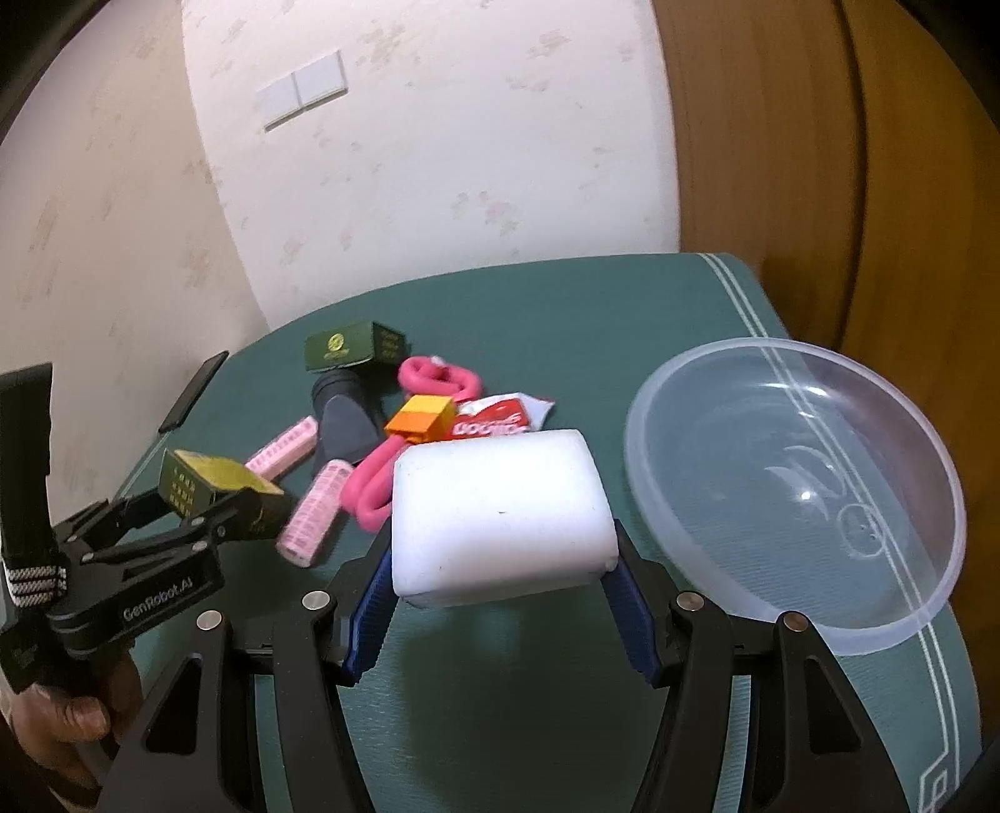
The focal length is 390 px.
Along the camera's depth axis, the orange block seen at (425, 419) relative to the white sponge block seen at (491, 518) is farther.
Pushing the green box seen at (366, 343) to the white sponge block seen at (491, 518) moves it, in depth from the camera, closer
the on-screen vertical direction for getting the green box seen at (366, 343) to the white sponge block seen at (491, 518) is down
